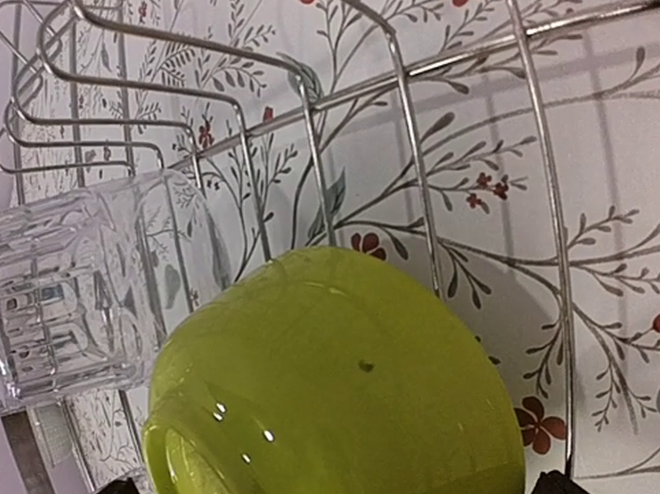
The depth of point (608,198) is 97 mm.
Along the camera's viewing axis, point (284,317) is 95 mm out.
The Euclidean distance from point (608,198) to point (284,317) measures 80 mm.
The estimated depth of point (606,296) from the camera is 100 mm.
